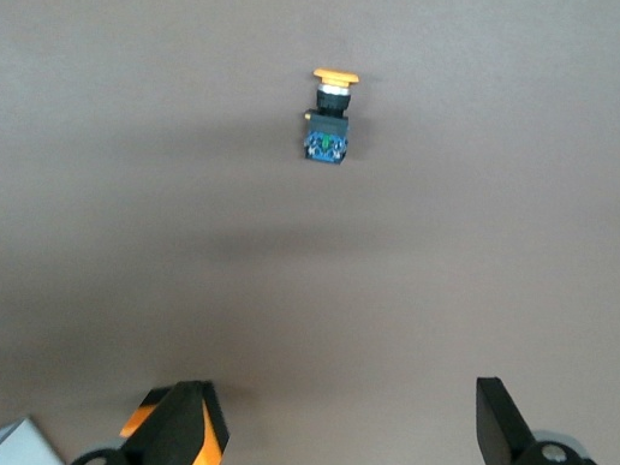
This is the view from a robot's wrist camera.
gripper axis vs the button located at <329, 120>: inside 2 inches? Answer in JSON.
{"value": false}

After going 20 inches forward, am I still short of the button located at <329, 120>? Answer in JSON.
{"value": false}

